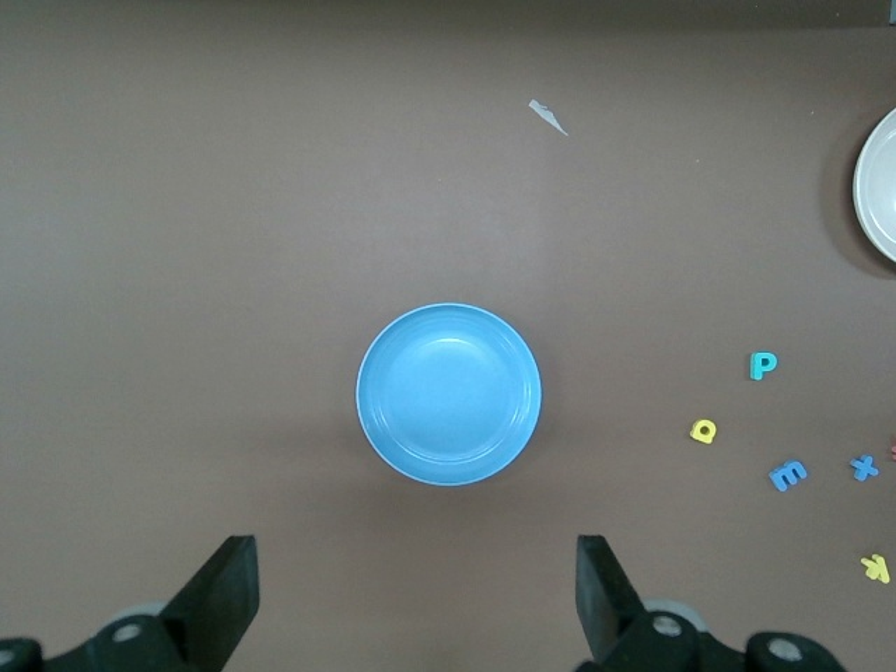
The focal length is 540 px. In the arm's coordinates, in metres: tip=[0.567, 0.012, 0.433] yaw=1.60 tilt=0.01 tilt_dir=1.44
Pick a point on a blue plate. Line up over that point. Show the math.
Blue plate: pixel (450, 384)
Spot straight below the gripper: (439, 363)
Error right in the picture ≈ 0.011 m
Error up in the picture ≈ -0.023 m
Picture right, in the arm's axes = (cos(yaw), sin(yaw)) = (cos(1.60), sin(1.60)) = (-0.029, 1.000)
Picture up, in the arm's axes = (-sin(yaw), cos(yaw)) = (-1.000, -0.029)
Move = error right × picture right + error up × picture up = 0.011 × (-0.029, 1.000) + (-0.023) × (-1.000, -0.029) = (0.023, 0.012) m
Goal = tip + move = (0.567, 0.012) + (0.023, 0.012) = (0.590, 0.024) m
Distance to move = √(0.023² + 0.012²) = 0.026 m
Lined up to begin with (within 0.02 m)? 0.026 ≥ 0.02, so no
